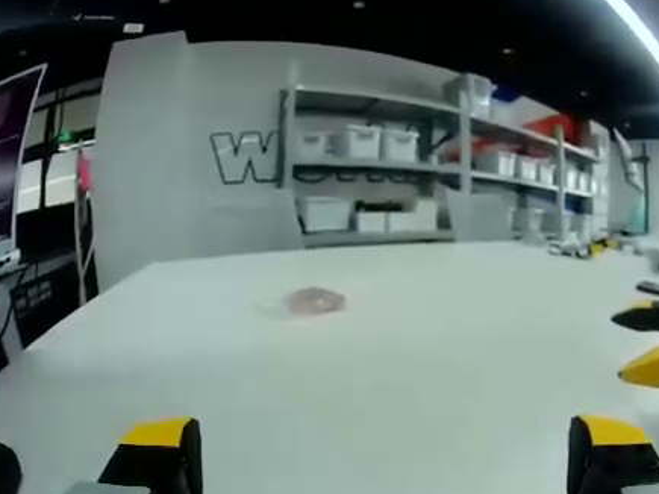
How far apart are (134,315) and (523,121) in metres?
4.45

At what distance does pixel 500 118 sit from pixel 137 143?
3427 millimetres

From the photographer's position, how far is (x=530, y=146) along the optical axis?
10.408 ft

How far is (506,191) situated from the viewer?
3.12 m

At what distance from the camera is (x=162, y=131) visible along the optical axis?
240.0 cm

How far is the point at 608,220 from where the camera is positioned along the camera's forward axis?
364.9 cm

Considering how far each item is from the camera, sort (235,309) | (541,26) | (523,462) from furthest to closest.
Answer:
1. (541,26)
2. (235,309)
3. (523,462)

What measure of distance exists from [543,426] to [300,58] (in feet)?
10.75

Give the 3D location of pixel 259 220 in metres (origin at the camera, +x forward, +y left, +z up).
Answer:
(1.530, 0.338, 0.130)

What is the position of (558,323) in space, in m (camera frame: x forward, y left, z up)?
(0.348, -0.309, -0.099)

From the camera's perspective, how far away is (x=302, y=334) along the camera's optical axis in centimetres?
38.0

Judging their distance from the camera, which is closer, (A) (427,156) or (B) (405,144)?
(B) (405,144)

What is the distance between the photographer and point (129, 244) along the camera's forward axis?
234.4cm

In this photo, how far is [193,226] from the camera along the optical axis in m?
2.59

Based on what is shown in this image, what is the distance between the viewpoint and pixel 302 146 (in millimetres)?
2410

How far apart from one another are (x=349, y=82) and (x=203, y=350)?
311.7 cm

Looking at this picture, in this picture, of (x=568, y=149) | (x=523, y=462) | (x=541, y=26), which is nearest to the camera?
(x=523, y=462)

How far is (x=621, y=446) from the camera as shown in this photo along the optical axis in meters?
0.05

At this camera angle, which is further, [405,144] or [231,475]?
[405,144]

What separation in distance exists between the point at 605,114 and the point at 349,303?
17.471 ft

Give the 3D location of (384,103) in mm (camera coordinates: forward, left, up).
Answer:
(2489, -413, 1209)

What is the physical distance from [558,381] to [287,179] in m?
2.17

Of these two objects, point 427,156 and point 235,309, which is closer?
point 235,309
